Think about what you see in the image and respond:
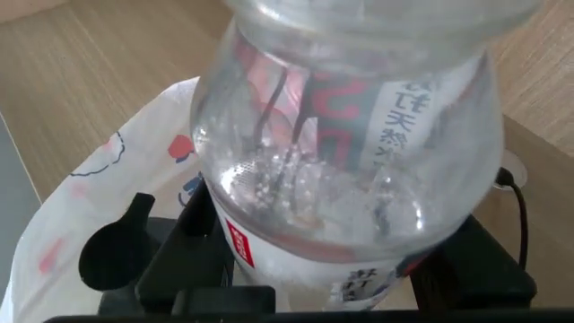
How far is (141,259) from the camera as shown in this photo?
12.8cm

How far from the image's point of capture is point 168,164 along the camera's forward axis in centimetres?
25.3

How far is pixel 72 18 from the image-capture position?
0.429m

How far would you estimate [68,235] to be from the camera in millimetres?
184

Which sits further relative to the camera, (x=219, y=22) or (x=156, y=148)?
(x=219, y=22)

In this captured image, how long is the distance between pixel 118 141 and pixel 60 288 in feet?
0.347

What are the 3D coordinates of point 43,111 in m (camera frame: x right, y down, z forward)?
(-0.276, -0.054, 0.330)

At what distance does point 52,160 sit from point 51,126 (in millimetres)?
47

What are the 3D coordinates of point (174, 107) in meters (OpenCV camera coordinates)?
(-0.102, -0.049, 0.271)

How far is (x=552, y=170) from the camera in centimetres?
32.3

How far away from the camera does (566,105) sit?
0.985 feet

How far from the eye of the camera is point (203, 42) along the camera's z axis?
413mm

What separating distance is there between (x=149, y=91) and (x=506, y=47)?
41.5 cm

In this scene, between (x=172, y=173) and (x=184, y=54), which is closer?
(x=172, y=173)

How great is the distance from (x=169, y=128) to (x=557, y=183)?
1.346ft

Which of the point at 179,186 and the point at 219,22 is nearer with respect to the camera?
the point at 179,186

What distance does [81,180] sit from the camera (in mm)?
192
